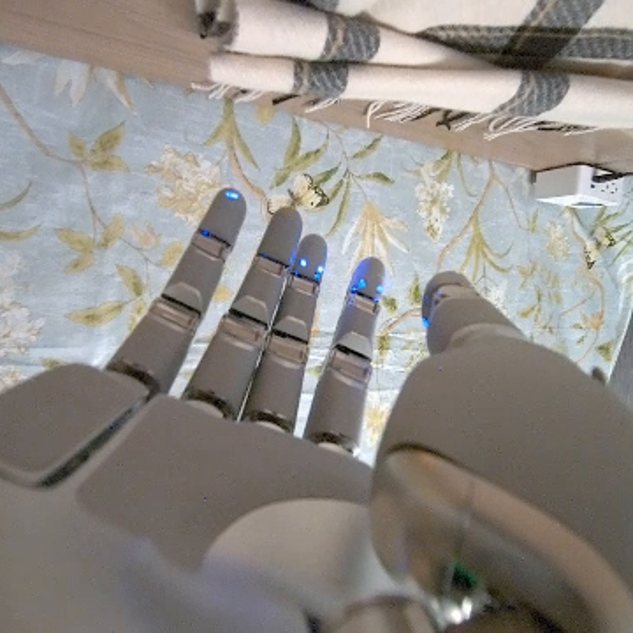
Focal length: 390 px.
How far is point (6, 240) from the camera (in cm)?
35.0
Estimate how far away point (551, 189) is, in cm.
64.6
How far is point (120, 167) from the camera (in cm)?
38.2
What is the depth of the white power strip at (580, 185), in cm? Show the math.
Physical size ≈ 14.0 cm
Opposite edges: (535, 185), (621, 185)
Apparent size = 621 - 535 = 86 px
Distance from the camera = focal length · physical size / apparent size = 390 · 14.0 / 86 = 63.5 cm
